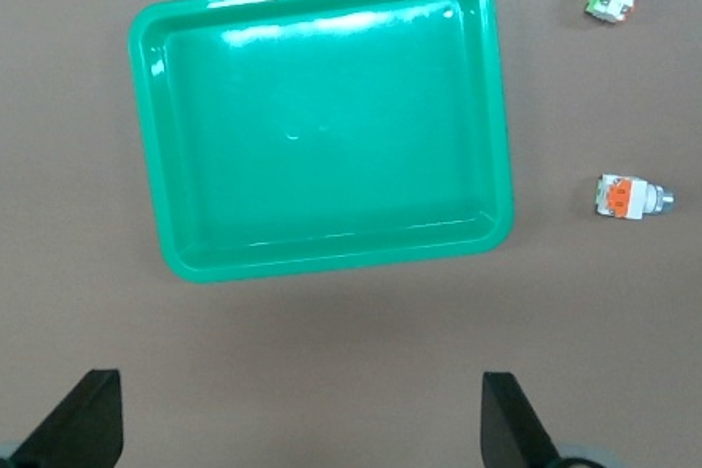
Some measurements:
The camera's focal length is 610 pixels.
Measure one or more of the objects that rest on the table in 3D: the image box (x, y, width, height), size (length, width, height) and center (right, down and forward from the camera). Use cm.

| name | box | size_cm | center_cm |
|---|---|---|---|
| white orange toy figure | [596, 175, 79, 46] | [6.9, 3.9, 2.8] | [27.0, -3.7, 58.1] |

